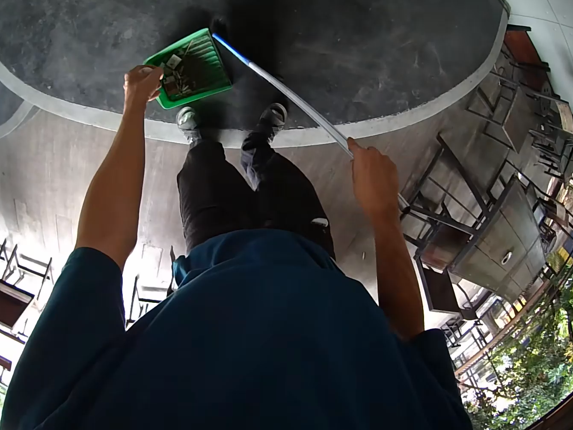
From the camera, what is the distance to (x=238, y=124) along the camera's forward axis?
115.6cm

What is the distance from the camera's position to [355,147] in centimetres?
42.9

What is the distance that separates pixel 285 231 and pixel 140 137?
0.955ft

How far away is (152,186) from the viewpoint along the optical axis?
1.556 metres

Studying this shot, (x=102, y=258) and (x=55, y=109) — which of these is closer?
(x=102, y=258)

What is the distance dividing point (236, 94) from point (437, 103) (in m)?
1.175

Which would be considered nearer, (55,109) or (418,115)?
(55,109)

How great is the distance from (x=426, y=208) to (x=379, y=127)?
93.4 centimetres

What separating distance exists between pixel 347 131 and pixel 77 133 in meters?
1.613

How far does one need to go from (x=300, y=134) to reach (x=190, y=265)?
970mm

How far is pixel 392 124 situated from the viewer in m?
1.319

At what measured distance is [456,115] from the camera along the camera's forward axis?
1747 mm

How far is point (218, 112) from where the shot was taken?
3.669ft

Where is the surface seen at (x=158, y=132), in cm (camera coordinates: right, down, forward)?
(-57.1, -38.1, 105.3)

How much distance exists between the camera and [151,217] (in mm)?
1678

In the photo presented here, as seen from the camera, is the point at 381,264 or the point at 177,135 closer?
the point at 381,264

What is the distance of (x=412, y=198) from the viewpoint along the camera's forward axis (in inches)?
77.44

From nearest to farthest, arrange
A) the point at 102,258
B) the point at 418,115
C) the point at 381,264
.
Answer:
the point at 102,258 < the point at 381,264 < the point at 418,115

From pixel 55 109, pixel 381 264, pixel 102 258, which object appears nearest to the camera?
pixel 102 258

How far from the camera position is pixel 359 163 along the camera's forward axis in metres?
0.405

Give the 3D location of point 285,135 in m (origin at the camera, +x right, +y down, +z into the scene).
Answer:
(0.000, -0.373, 1.205)

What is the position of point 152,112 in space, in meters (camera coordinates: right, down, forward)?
(-0.600, -0.478, 1.037)

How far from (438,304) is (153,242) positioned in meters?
2.405
